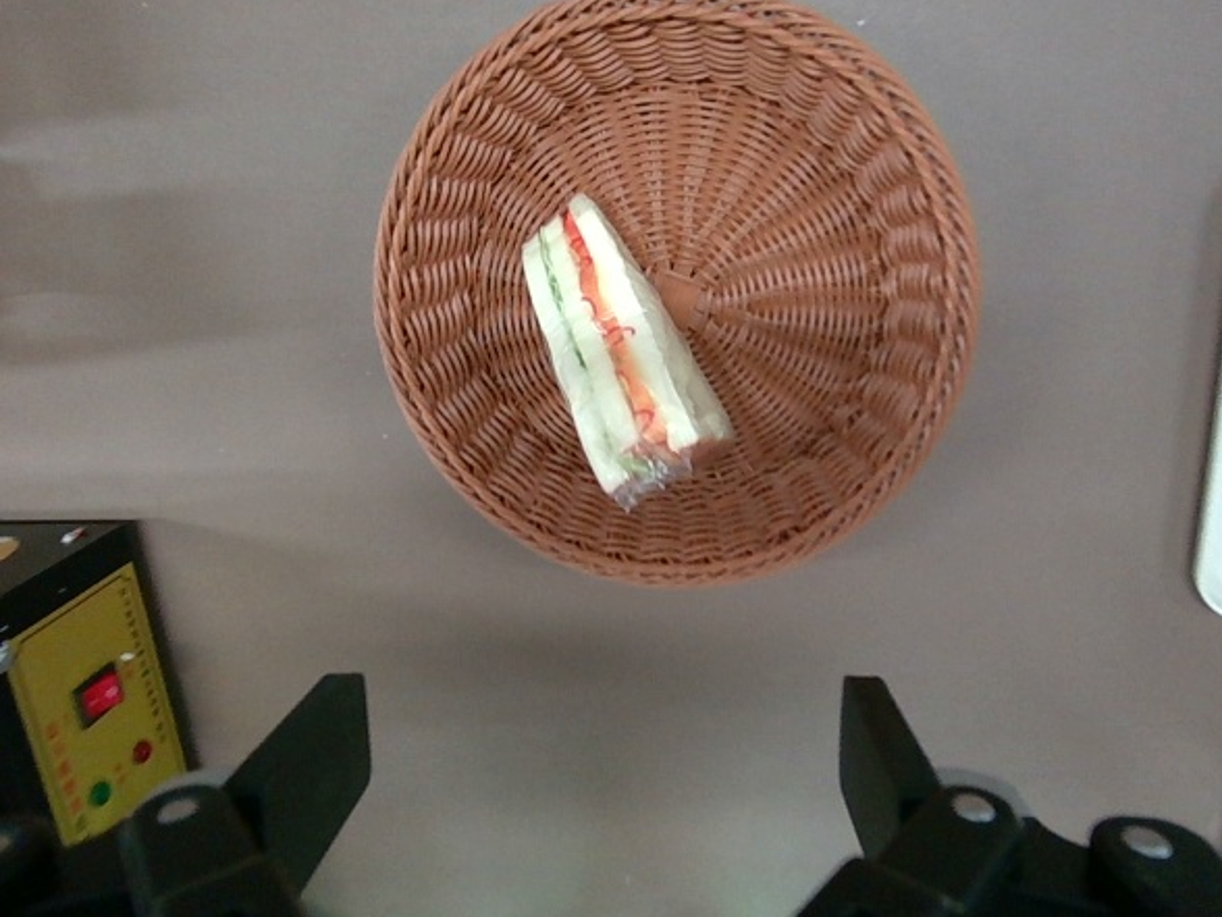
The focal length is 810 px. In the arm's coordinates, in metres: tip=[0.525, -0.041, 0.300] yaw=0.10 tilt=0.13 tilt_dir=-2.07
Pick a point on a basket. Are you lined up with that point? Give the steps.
Basket: at (763, 163)
Where the gripper would land: (670, 437)
Offset right in the picture ≈ 0.041 m
Offset up in the picture ≈ 0.115 m
Picture right, in the arm's axes = (cos(yaw), sin(yaw)) = (cos(0.10), sin(0.10)) = (0.995, 0.100)
Picture up, in the arm's axes = (-sin(yaw), cos(yaw)) = (-0.100, 0.995)
Move = offset right × picture right + offset up × picture up = 0.041 × (0.995, 0.100) + 0.115 × (-0.100, 0.995) = (0.029, 0.119) m
New position = tip + move = (0.525, -0.041) + (0.029, 0.119) = (0.554, 0.078) m
Length of the move = √(0.029² + 0.119²) = 0.122 m
Lined up (within 0.02 m)? 0.122 ≥ 0.02, so no
